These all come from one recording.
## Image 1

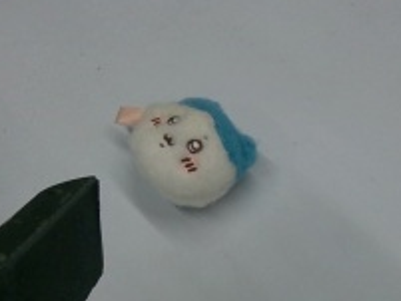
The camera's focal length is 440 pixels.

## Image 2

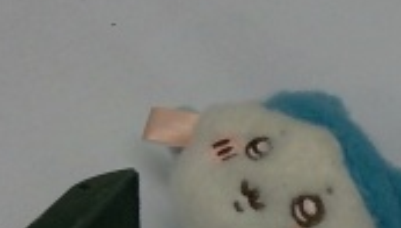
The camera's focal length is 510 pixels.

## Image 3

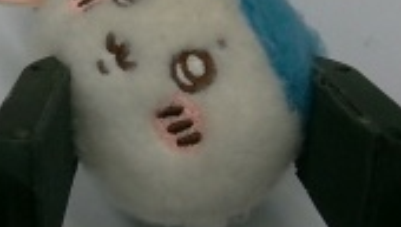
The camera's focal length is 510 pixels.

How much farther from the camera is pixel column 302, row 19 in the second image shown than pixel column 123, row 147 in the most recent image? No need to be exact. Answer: 113 millimetres
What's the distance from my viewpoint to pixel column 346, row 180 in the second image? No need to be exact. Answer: 112 millimetres
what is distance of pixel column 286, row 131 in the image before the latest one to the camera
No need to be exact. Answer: 121 millimetres
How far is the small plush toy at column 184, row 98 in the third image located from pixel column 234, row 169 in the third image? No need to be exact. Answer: 12 millimetres
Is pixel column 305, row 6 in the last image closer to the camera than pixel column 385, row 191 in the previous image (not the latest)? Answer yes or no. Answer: No
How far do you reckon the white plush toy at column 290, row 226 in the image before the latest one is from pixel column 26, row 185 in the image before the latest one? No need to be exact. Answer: 94 millimetres
